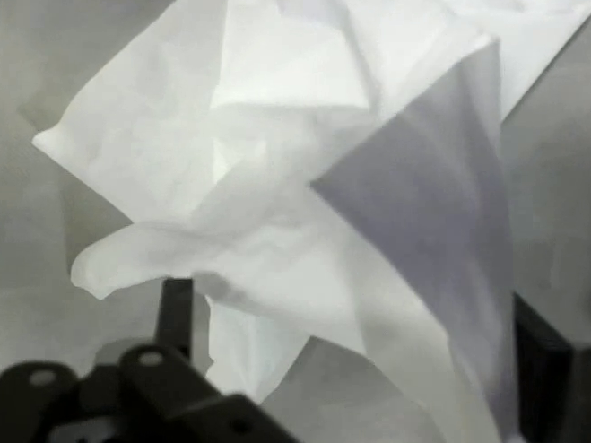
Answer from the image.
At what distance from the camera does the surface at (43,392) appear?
Estimated at 102 mm.
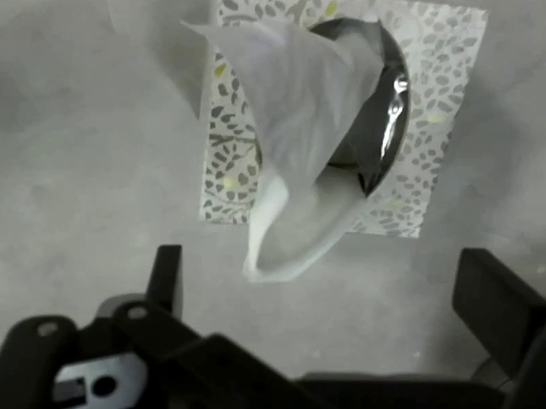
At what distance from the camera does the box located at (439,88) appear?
Estimated at 231 mm.
